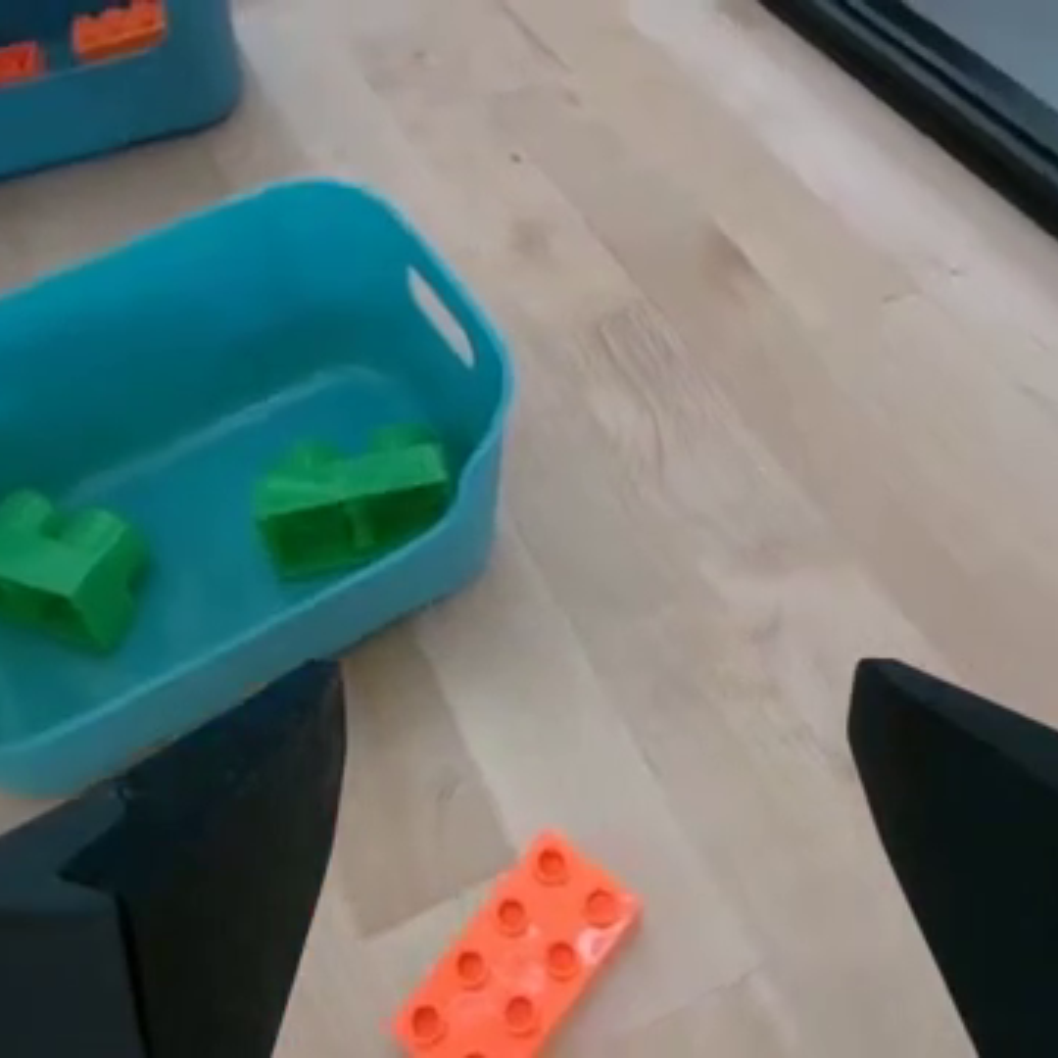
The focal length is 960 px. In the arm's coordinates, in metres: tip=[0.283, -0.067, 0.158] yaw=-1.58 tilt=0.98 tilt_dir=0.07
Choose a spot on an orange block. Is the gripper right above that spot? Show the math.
Orange block: at (518, 947)
Spot straight below the gripper: (631, 984)
Gap right in the image ≈ -0.027 m
Gap up in the image ≈ 0.005 m
Image right, in the arm's axes = (cos(yaw), sin(yaw)) = (cos(-1.58), sin(-1.58)) = (-0.009, -1.000)
Image up, in the arm's axes = (-sin(yaw), cos(yaw)) = (1.000, -0.009)
Move = gap right × image right + gap up × image up = -0.027 × (-0.009, -1.000) + 0.005 × (1.000, -0.009) = (0.005, 0.027) m
Target = tip + move = (0.283, -0.067) + (0.005, 0.027) = (0.288, -0.040) m
Length of the move = √(0.005² + 0.027²) = 0.027 m
Lined up (within 0.02 m)? 0.027 ≥ 0.02, so no
